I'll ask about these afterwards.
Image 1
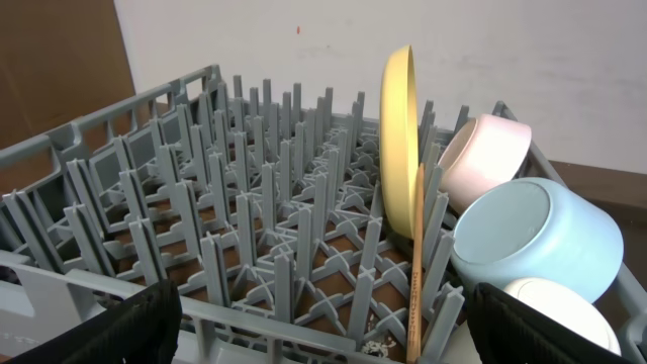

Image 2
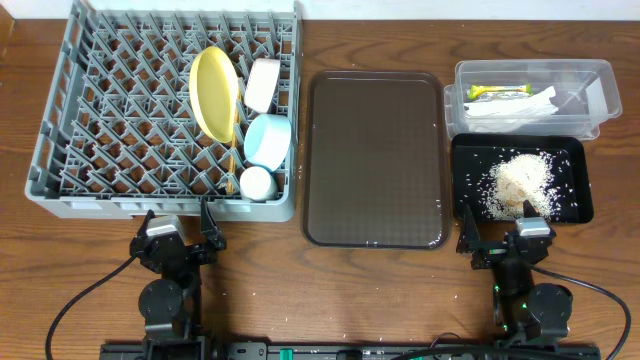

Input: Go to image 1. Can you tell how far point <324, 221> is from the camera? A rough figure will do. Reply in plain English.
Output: It's roughly 336 millimetres from the lens.
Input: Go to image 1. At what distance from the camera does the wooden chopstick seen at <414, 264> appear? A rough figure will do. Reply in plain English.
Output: About 271 millimetres.
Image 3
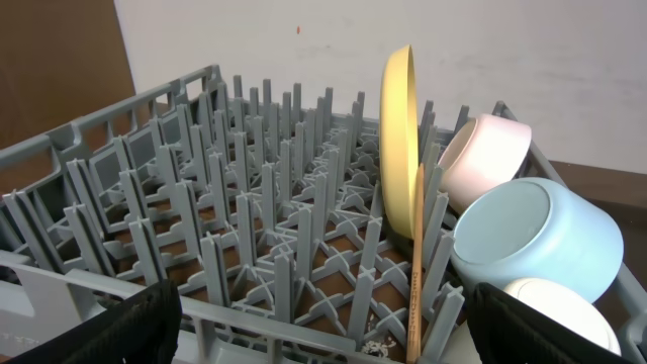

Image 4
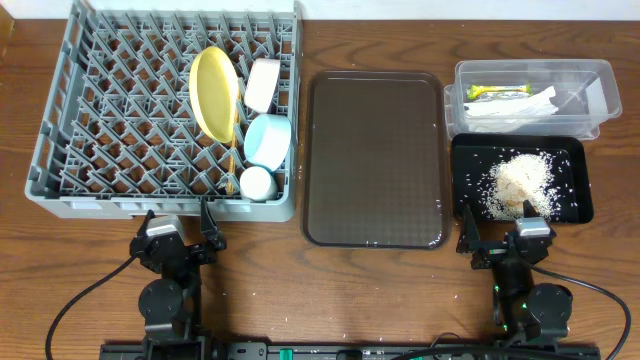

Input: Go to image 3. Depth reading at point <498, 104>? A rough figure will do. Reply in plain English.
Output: Estimated at 501 millimetres.
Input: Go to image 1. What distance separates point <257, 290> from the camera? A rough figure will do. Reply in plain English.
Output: 271 millimetres from the camera.
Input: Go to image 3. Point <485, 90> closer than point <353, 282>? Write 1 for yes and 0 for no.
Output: 0
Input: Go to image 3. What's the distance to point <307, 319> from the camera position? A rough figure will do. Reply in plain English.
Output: I'd say 259 millimetres.
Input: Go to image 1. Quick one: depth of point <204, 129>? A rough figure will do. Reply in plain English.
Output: The depth is 503 millimetres.
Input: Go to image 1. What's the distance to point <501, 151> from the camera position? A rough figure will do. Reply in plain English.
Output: I'd estimate 308 millimetres.
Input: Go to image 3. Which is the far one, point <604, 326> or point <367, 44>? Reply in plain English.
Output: My answer is point <367, 44>.
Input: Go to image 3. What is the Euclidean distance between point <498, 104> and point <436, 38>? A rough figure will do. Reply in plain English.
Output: Around 142 millimetres, point to point.
